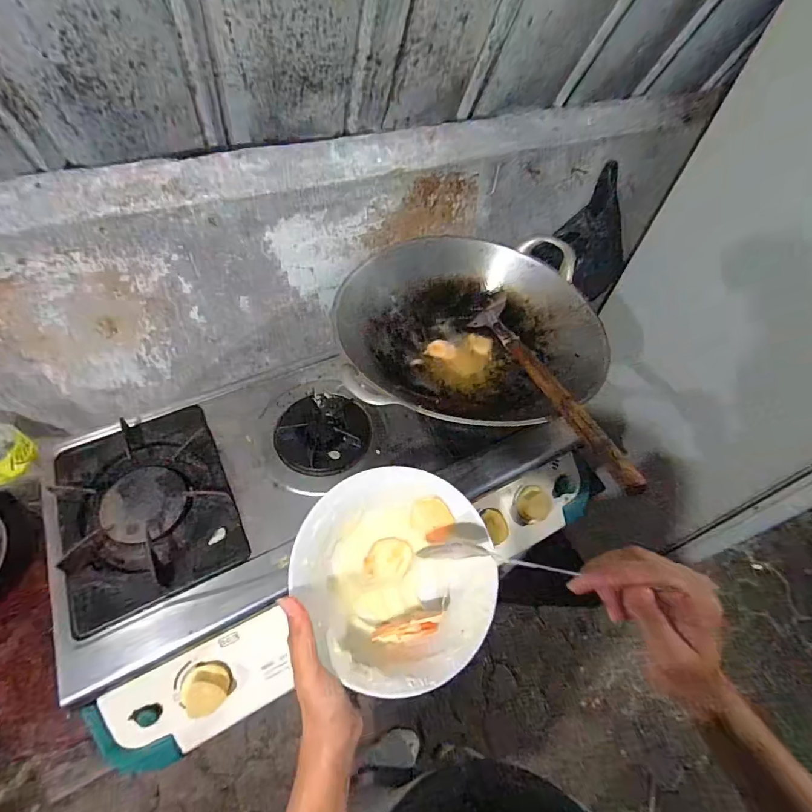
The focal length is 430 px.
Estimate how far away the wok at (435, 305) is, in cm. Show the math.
Edge pixels: (333, 328), (605, 329)
True span ≈ 41.5 cm
Span in pixels = √((605 - 333)² + (329 - 328)²) = 272 px
Depth = focal length · true span / span in pixels = 430 · 41.5 / 272 = 65.6 cm
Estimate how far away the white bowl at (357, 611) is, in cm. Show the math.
Edge pixels: (392, 466), (392, 699)
True span ≈ 19.8 cm
Span in pixels = 699 - 466 = 233 px
Depth = focal length · true span / span in pixels = 430 · 19.8 / 233 = 36.5 cm
